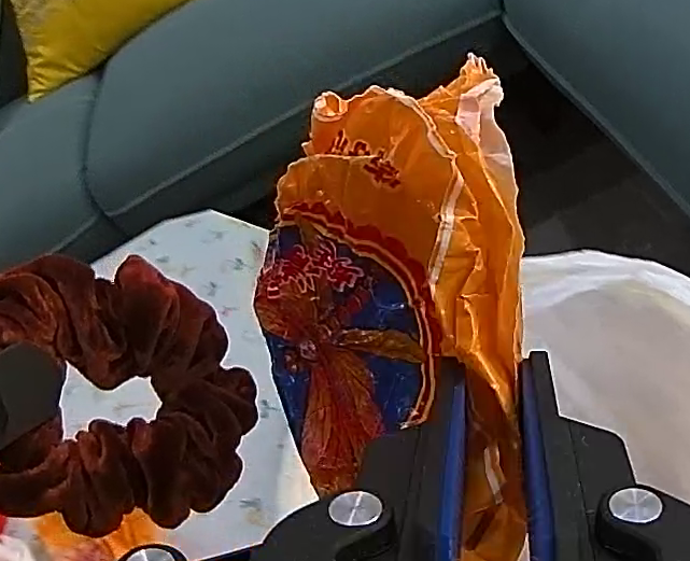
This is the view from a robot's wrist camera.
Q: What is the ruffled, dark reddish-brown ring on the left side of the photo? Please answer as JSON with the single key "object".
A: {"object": "scrunchie"}
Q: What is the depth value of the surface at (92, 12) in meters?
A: About 1.152 m
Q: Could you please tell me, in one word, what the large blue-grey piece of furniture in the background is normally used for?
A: Sitting
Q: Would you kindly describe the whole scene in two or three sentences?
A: A black gripper with blue-lined jaws is holding a crinkled orange plastic wrapper with a dark blue and red printed design. To the left is a dark reddish-brown scrunchie in front of a white surface with a small pattern, and to the right is something white that looks like a plastic bag. A blue-grey sofa with a yellow cushion is in the background.
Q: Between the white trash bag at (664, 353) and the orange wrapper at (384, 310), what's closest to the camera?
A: The orange wrapper
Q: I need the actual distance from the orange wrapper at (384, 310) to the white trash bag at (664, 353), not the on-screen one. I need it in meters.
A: About 0.267 m
